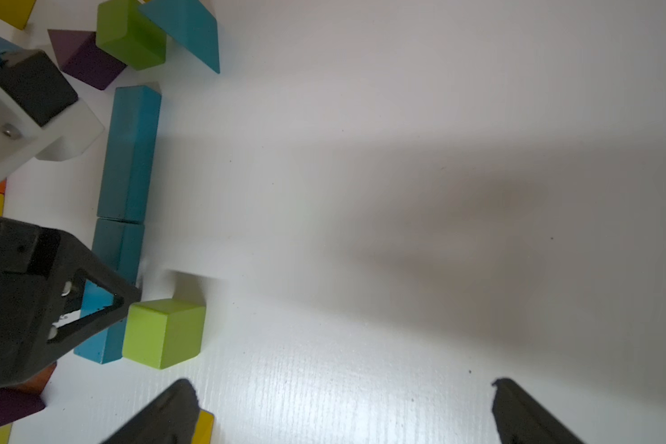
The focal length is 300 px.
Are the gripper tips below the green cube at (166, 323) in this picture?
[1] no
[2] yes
2
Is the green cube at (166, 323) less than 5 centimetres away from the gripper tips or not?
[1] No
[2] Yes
1
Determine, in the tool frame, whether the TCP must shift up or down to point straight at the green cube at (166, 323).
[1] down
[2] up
1
